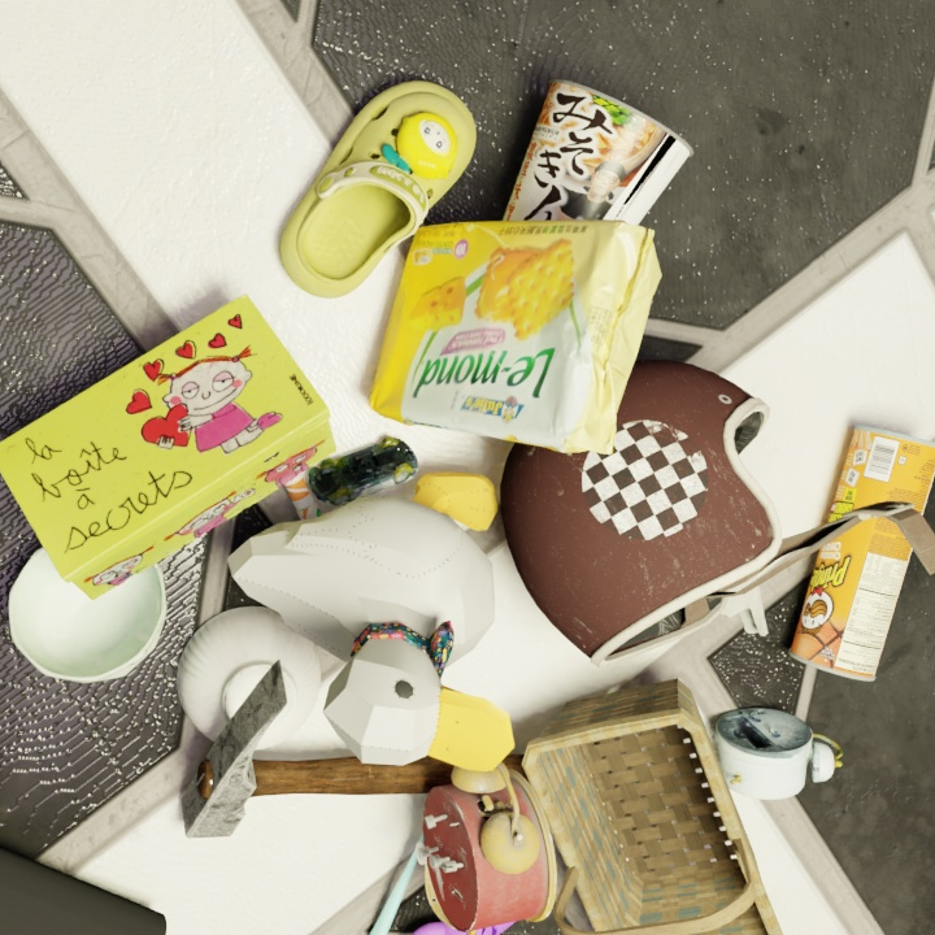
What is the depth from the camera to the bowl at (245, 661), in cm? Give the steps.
Opposite edges: (177, 678), (322, 678)
True size across the line of sight ≈ 11.5 cm
Apparent size = 322 − 177 = 145 px
Focal length ≈ 1190 px
Distance from the camera = focal length × true size ÷ apparent size = 1190 × 11.5 ÷ 145 = 94.4 cm
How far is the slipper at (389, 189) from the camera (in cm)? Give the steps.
Opposite edges: (450, 91), (296, 284)
True size across the line of sight ≈ 18.7 cm
Apparent size = √((450 − 296)² + (284 − 91)²) = 247 px
Distance from the camera = focal length × true size ÷ apparent size = 1190 × 18.7 ÷ 247 = 90.1 cm
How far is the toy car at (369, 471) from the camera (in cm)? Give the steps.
Opposite edges: (311, 491), (413, 452)
True size across the line of sight ≈ 8.8 cm
Apparent size = √((413 − 311)² + (491 − 452)²) = 109 px
Distance from the camera = focal length × true size ÷ apparent size = 1190 × 8.8 ÷ 109 = 96.1 cm
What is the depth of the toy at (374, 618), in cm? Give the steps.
Opposite edges: (453, 472), (455, 767)
True size across the line of sight ≈ 21.4 cm
Apparent size = √((455 − 453)² + (767 − 472)²) = 295 px
Distance from the camera = focal length × true size ÷ apparent size = 1190 × 21.4 ÷ 295 = 86.3 cm
